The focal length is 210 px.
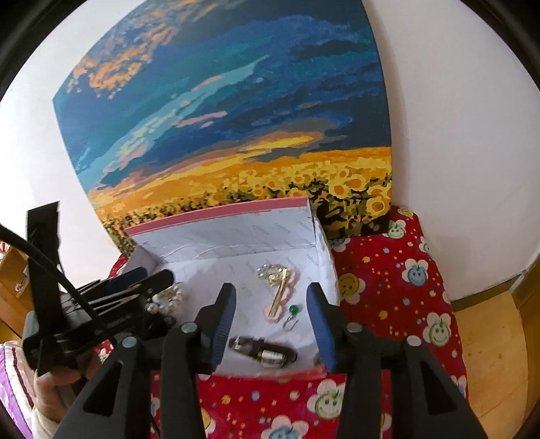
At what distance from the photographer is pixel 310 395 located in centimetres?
13.0

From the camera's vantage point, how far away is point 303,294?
0.700ft

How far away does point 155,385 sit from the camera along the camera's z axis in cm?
15.7

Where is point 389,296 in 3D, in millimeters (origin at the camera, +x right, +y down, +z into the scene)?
(125, 78, 181)

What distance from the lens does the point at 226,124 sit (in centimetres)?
20.3

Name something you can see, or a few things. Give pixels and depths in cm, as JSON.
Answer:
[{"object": "watch", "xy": [262, 351], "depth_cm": 12.5}]

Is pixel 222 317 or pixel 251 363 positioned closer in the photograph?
pixel 222 317

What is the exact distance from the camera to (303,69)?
6.36 inches

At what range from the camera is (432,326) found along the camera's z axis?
0.14m

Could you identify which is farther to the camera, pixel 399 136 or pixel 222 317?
pixel 399 136

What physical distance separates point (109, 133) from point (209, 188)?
0.18m

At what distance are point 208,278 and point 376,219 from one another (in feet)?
0.77

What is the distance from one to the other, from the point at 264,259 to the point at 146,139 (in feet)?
0.72

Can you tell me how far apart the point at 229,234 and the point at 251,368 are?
0.527 ft

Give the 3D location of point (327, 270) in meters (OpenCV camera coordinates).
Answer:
(0.058, 0.051, 0.201)

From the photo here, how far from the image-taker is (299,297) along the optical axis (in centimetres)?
21.2

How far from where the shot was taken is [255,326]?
0.20 meters

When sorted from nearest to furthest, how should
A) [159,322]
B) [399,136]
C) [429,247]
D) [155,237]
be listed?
[159,322] < [399,136] < [155,237] < [429,247]
